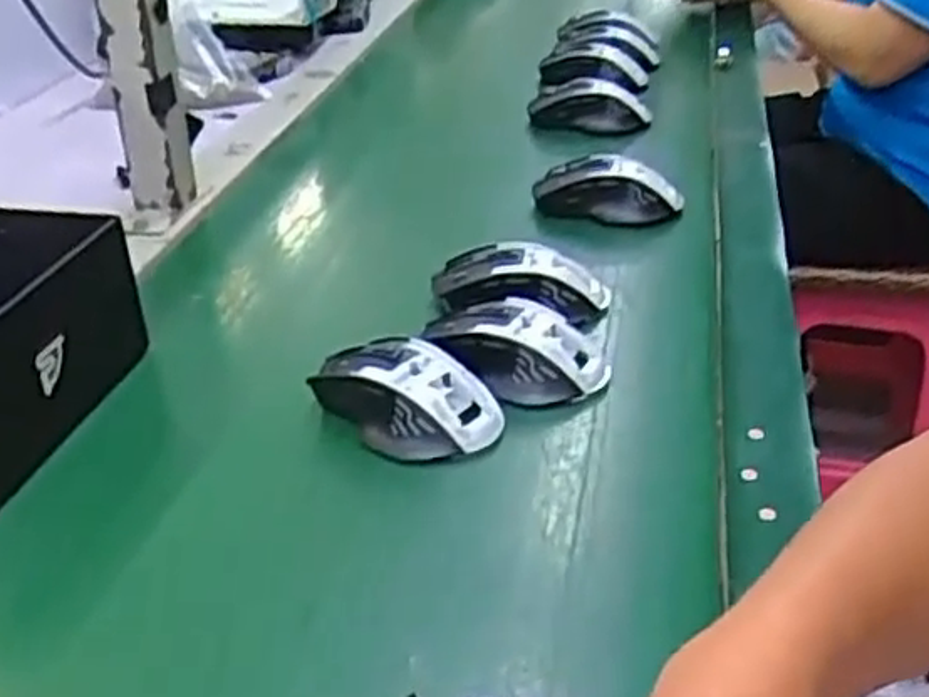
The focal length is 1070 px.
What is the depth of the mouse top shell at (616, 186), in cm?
84.1
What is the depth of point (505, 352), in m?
0.613
